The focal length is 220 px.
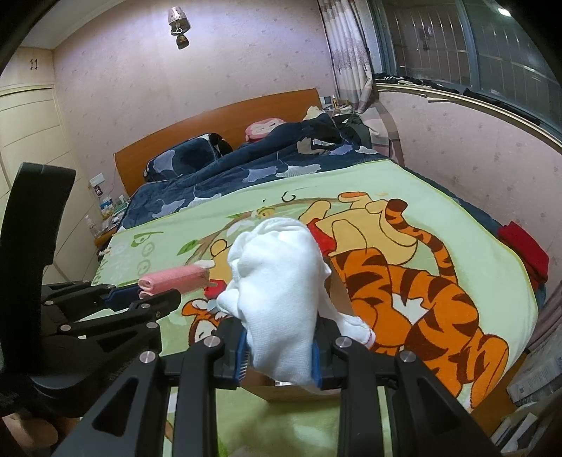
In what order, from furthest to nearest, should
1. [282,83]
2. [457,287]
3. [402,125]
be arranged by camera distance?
[282,83]
[402,125]
[457,287]

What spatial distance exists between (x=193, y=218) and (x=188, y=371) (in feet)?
3.147

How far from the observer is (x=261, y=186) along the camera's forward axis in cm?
101.4

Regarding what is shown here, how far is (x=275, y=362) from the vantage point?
83mm

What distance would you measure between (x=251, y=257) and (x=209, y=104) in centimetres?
188.4

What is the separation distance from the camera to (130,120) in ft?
4.307

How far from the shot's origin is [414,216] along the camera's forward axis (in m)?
0.656

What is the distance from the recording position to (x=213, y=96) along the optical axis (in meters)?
1.451

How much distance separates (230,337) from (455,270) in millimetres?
648

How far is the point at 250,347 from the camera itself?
8.4 cm

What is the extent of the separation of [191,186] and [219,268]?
0.875m

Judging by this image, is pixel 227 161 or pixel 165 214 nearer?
pixel 165 214

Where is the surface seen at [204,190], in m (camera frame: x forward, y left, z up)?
(1.183, 0.421, 0.307)

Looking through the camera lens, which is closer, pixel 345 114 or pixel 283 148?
pixel 283 148

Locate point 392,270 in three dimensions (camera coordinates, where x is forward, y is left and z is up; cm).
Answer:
(51.8, -30.9, -7.4)

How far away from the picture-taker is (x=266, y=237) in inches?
4.46

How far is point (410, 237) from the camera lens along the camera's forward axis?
1.926 feet
